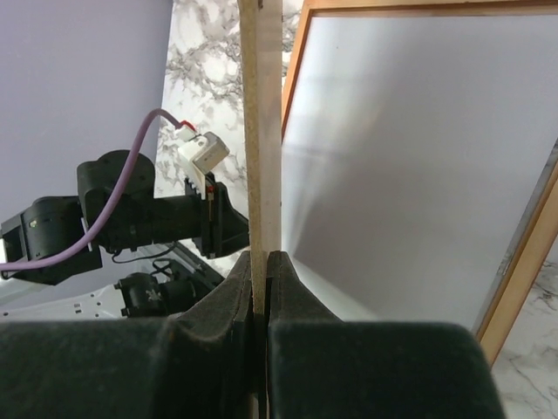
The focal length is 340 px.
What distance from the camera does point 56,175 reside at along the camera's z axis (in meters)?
0.717

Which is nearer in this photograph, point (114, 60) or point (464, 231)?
point (464, 231)

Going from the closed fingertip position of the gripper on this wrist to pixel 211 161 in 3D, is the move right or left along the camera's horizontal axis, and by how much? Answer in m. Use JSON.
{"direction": "left", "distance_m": 0.076}

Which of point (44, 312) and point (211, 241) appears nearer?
point (211, 241)

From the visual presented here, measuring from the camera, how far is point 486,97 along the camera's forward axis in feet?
0.995

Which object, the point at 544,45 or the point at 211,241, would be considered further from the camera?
the point at 211,241

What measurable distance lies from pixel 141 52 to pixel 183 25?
0.444 ft

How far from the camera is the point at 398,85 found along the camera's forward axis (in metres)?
0.363

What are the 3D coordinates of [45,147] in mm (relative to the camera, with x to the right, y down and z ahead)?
(-480, -129, 689)

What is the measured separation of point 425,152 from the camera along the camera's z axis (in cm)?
34.5

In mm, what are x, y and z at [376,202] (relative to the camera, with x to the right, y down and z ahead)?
(107, -10, 387)

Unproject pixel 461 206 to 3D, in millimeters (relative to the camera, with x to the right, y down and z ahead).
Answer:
(171, -5, 322)

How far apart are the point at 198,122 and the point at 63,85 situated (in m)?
0.291

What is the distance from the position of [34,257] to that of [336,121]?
362mm

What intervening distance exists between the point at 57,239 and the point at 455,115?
41.2 centimetres

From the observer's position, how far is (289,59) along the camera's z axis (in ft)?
1.561

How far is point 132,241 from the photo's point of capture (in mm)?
388

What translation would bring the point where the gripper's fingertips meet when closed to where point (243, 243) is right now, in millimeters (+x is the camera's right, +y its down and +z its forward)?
(-46, 25, 324)

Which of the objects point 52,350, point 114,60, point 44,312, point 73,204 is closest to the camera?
point 52,350

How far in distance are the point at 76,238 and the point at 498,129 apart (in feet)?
1.388

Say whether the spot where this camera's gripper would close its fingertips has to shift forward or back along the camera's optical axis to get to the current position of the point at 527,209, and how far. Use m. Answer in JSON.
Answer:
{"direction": "forward", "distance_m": 0.136}

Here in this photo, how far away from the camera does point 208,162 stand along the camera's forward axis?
15.87 inches

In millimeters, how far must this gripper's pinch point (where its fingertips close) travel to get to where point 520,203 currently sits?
253

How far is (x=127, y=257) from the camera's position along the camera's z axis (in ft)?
2.801

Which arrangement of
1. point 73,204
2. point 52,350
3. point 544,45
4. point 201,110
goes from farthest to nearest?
1. point 201,110
2. point 73,204
3. point 544,45
4. point 52,350

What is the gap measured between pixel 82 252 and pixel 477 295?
0.392 metres

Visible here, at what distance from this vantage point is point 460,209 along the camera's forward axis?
0.323 meters
